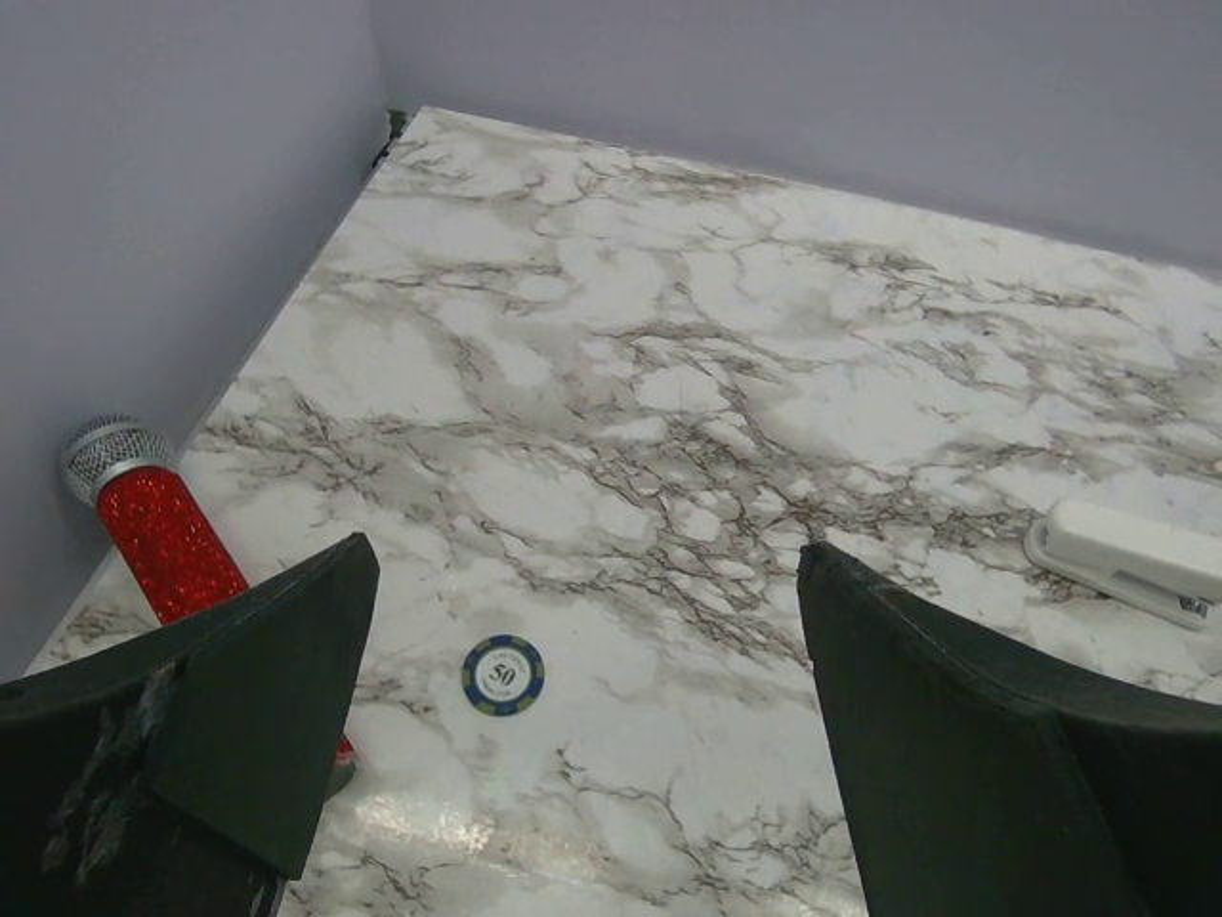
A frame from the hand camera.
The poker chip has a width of 4.0cm.
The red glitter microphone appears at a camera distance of 35.0cm.
